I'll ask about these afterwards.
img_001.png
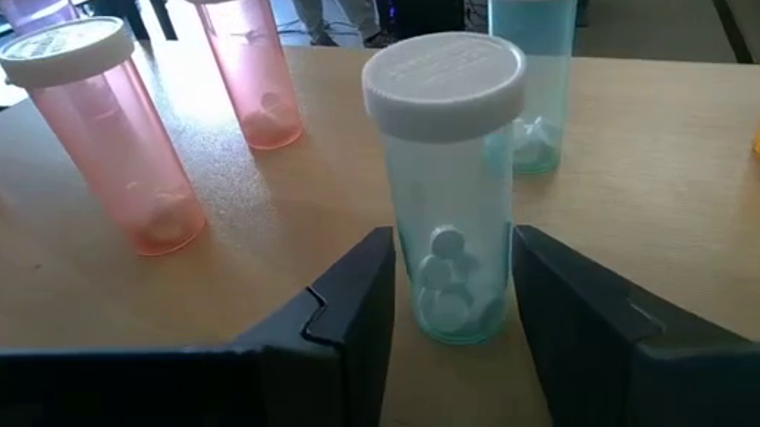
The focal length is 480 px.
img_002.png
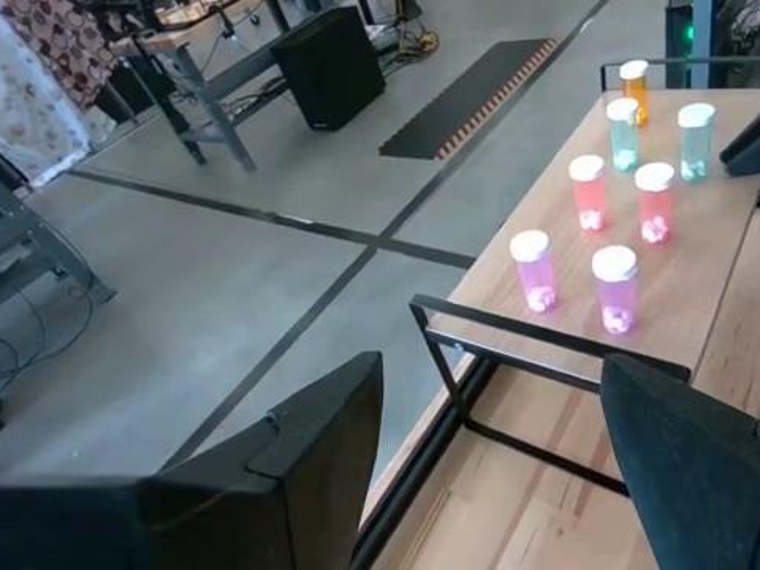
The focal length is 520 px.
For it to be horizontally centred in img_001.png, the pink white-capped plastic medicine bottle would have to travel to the right.
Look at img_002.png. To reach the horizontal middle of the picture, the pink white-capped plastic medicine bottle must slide left.
